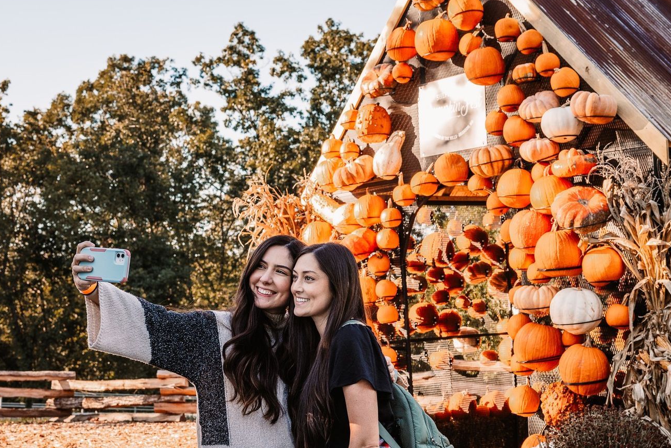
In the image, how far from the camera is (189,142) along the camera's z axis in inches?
903

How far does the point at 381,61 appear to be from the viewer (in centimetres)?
772

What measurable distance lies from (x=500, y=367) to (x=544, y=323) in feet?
6.40

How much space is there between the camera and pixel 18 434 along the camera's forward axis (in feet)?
39.5

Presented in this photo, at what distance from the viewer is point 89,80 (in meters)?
26.6

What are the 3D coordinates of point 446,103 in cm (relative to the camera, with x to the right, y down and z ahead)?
(91, -98, 697)

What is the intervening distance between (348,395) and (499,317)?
25.9ft

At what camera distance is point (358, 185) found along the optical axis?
7.71 meters

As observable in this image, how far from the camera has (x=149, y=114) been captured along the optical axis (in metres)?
25.0

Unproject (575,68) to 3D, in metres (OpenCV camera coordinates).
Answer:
(1.64, -1.06, 5.80)

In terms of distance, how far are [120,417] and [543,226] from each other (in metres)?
10.5

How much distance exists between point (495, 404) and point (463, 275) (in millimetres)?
1427

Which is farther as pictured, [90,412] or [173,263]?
[173,263]

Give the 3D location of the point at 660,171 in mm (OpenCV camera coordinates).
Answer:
(2058, -330, 5358)

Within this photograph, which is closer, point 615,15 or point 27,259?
point 615,15

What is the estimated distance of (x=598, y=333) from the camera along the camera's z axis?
18.6 feet

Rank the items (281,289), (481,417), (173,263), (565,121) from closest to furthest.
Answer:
(281,289) → (565,121) → (481,417) → (173,263)

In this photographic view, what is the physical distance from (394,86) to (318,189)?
4.39ft

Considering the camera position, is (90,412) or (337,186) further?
(90,412)

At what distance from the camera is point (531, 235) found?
5.79 meters

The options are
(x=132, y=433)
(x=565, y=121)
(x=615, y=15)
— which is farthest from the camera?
(x=132, y=433)

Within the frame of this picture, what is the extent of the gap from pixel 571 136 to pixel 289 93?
16.7 m

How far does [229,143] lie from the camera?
74.9 ft
